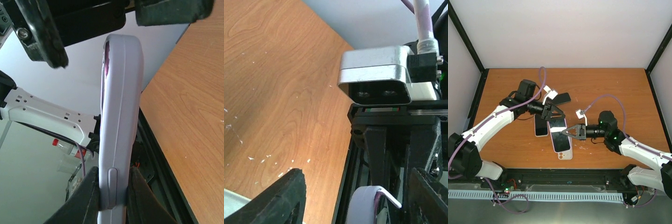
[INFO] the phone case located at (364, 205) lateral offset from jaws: Right by 3 millimetres.
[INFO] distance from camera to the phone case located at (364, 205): 90 millimetres.
